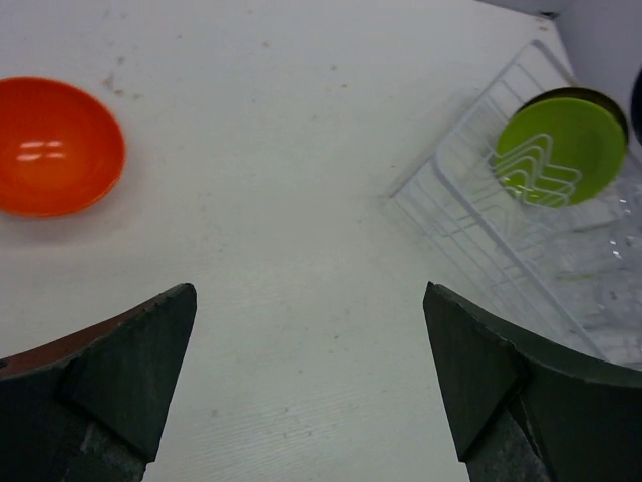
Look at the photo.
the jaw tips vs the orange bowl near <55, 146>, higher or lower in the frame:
Lower
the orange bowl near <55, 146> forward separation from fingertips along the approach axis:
0.191m
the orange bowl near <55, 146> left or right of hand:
Left
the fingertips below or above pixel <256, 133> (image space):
Below
